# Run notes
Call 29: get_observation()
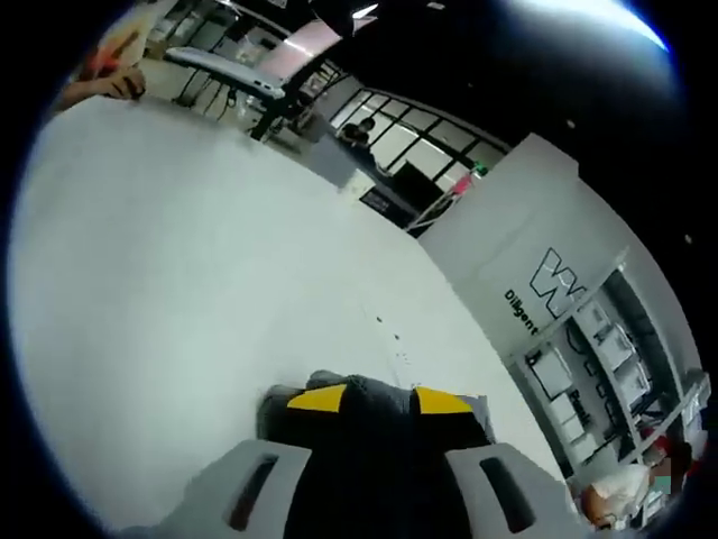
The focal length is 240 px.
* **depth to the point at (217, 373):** 0.11 meters
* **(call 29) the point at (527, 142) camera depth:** 2.01 meters
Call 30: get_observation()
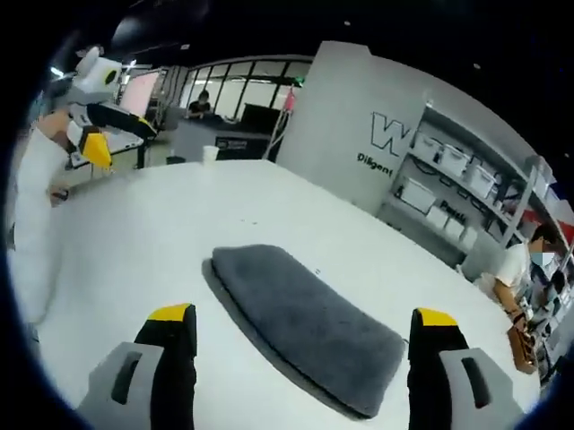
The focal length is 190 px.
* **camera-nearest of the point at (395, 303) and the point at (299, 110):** The point at (395, 303)
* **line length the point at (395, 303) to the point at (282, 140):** 2.80 meters
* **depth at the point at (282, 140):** 2.72 meters
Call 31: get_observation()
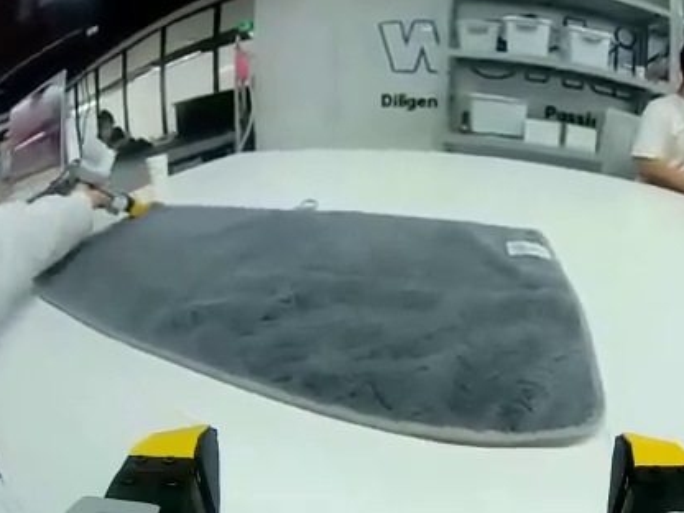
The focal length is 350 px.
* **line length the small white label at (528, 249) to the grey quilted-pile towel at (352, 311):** 0.23 meters
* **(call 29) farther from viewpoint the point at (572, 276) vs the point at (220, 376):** The point at (572, 276)
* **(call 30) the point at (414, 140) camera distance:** 1.58 meters
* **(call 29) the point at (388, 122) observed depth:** 4.39 meters
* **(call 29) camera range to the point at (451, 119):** 3.36 meters
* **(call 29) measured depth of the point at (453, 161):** 3.36 meters
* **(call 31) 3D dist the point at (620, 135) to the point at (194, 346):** 1.64 meters
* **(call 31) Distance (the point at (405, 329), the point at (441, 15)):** 2.80 meters
